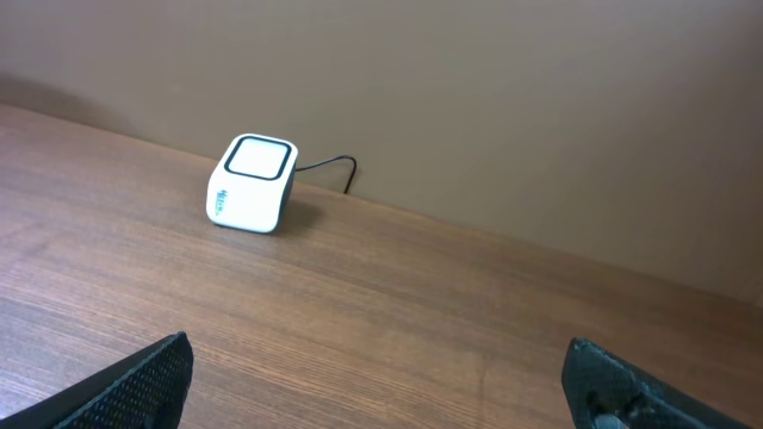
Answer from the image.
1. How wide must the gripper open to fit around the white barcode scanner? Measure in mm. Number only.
92
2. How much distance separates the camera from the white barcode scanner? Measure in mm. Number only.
473
